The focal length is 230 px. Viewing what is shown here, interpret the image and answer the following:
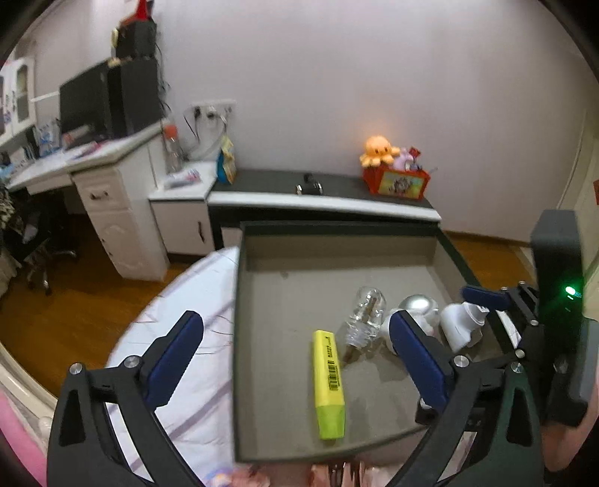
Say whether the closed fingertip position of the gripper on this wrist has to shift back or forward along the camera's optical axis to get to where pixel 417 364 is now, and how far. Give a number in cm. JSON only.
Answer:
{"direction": "back", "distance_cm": 5.6}

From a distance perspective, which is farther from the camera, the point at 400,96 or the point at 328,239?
the point at 400,96

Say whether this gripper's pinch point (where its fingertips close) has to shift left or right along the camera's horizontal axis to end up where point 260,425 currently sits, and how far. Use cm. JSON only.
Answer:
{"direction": "left", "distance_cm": 2.8}

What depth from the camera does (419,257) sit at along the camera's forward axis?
12.33 inches

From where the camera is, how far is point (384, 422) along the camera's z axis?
0.500 feet

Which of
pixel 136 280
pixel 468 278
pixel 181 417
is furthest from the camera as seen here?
pixel 136 280

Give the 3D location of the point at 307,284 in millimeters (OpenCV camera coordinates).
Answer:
(16, 45, 272)

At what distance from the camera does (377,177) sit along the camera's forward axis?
1.09 m

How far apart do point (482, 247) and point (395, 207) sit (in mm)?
1370

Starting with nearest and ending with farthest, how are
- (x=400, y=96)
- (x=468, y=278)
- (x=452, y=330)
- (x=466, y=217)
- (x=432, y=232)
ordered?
(x=452, y=330)
(x=468, y=278)
(x=432, y=232)
(x=400, y=96)
(x=466, y=217)

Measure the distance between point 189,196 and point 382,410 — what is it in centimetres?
102.0

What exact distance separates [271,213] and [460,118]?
133.7cm

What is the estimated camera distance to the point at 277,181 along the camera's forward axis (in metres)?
1.15

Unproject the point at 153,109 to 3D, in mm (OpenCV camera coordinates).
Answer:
(-711, -691, 851)

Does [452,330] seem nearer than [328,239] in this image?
Yes

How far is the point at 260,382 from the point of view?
0.18 m

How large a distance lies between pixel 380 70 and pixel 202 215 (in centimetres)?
118.2

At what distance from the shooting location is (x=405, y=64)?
2.758ft

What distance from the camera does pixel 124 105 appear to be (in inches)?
25.61

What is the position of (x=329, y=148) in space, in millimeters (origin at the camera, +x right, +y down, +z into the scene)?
(196, -546, 1196)

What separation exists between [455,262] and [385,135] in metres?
1.14

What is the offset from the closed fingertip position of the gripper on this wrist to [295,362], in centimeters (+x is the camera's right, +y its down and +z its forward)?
(0.2, 7.5, 6.8)

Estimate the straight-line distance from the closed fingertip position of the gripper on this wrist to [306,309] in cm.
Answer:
12.1

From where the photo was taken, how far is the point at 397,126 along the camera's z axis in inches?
43.12

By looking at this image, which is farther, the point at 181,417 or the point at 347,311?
the point at 347,311

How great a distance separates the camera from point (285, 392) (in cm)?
17.5

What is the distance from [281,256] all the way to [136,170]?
0.91 metres
